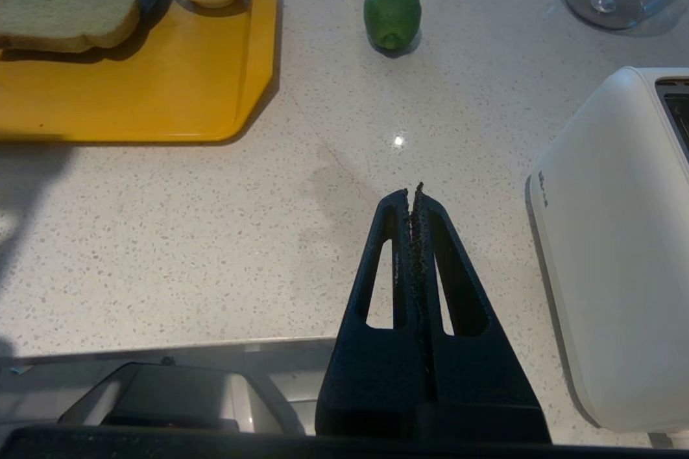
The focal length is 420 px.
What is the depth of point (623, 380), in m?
0.260
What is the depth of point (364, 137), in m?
0.424
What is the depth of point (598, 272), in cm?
28.3
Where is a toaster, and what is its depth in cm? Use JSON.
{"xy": [658, 252], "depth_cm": 23.4}
